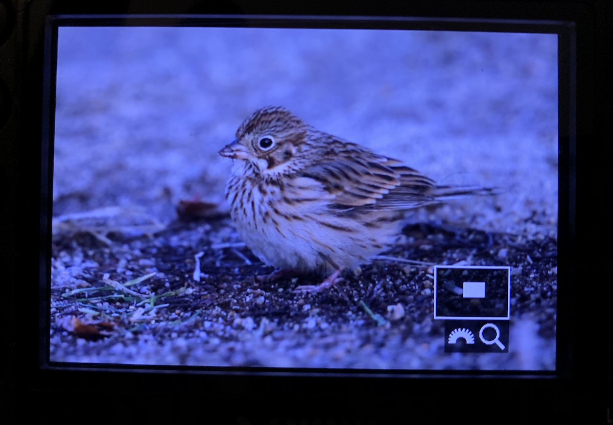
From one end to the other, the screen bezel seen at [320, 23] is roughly 6.9 cm.
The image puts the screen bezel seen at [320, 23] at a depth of 12.8 cm.
